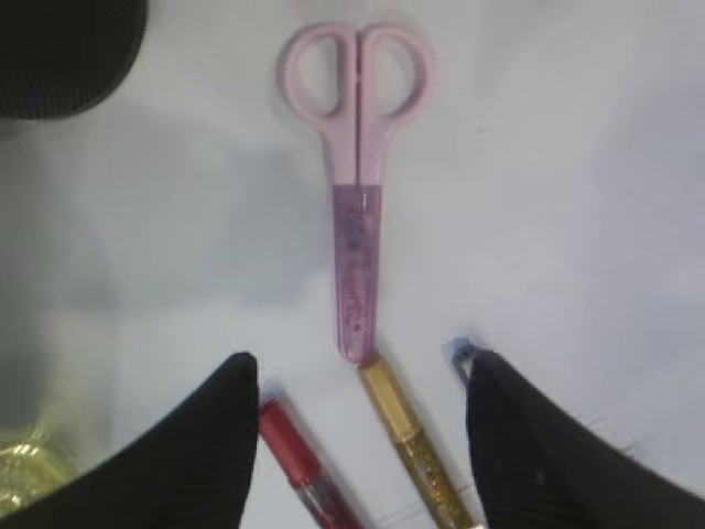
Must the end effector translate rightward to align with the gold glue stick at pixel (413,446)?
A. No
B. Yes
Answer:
B
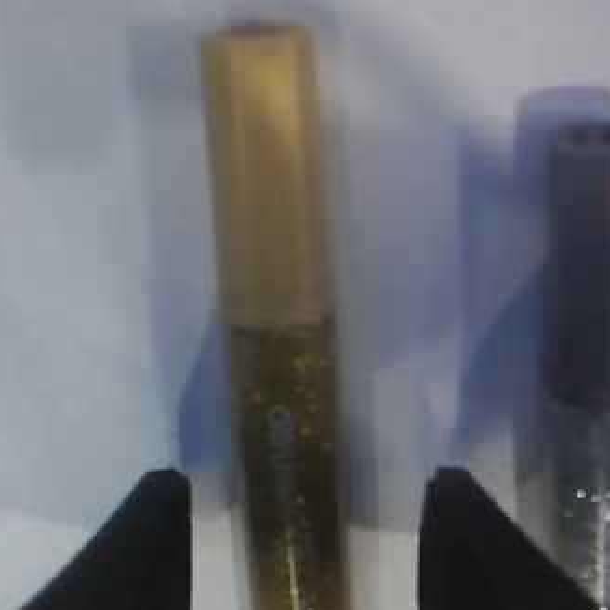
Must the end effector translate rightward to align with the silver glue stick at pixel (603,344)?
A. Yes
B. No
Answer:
A
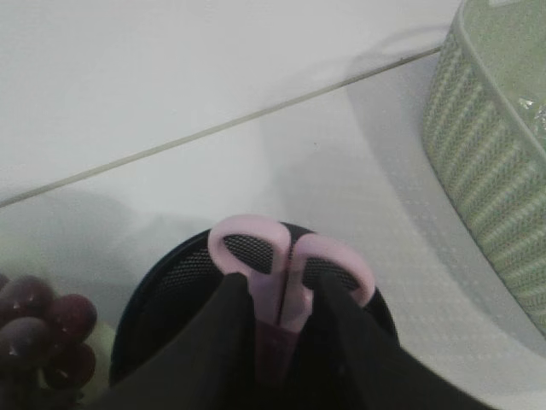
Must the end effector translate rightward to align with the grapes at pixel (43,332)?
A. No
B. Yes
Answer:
A
